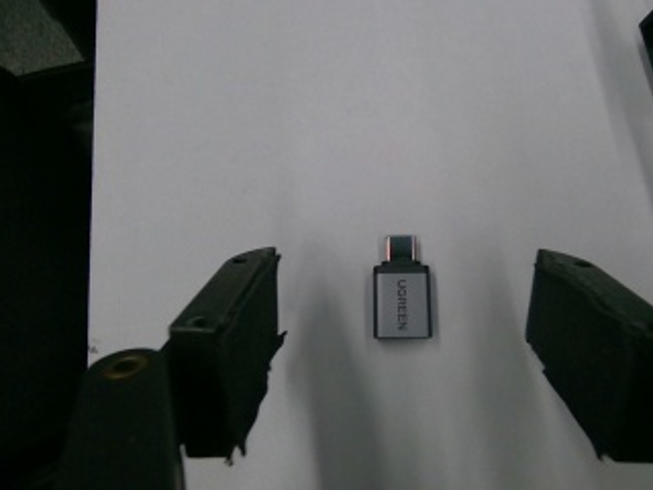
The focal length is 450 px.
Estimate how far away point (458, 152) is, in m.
0.126
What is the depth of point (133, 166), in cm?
13.2
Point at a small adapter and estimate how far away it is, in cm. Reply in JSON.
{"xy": [400, 276], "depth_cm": 11.1}
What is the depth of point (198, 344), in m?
0.061
